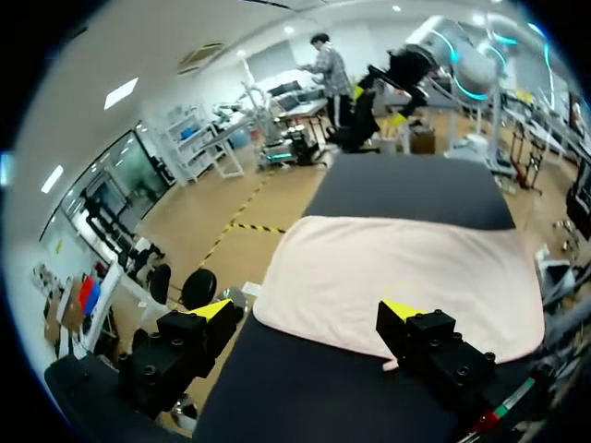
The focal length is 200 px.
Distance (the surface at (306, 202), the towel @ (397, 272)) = 160 centimeters.
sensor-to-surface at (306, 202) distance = 193 centimeters.
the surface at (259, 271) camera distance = 152 centimeters.
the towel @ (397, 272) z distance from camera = 39 centimeters.
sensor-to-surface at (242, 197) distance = 242 centimeters.
